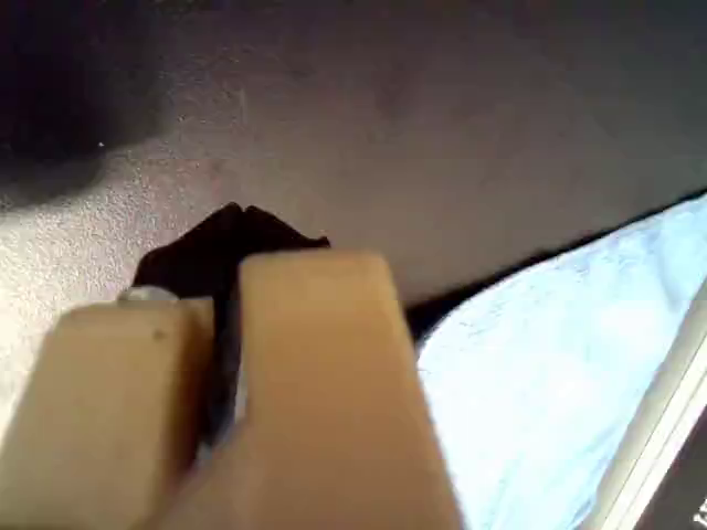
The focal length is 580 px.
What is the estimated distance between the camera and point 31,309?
93 mm

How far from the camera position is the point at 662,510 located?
665 millimetres

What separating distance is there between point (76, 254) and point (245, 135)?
0.110ft

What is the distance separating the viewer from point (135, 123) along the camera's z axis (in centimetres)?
8.7

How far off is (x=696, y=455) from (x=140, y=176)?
2.267ft

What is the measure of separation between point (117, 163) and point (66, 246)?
15 mm

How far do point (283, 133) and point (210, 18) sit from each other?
23mm

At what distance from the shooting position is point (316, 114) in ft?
0.34

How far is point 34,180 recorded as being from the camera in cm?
8.3

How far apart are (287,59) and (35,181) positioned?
43 mm

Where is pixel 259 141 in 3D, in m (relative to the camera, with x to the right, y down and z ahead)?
(-0.011, -0.023, 0.100)

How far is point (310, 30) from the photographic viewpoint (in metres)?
0.10

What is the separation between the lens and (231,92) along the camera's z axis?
0.305 feet

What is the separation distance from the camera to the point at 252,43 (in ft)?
0.30

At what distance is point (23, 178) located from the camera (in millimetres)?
82

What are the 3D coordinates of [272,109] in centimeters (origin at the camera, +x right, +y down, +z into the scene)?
(-0.9, -2.8, 9.8)

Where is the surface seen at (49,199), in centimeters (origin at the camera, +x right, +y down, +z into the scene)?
(-4.1, -1.1, 8.6)
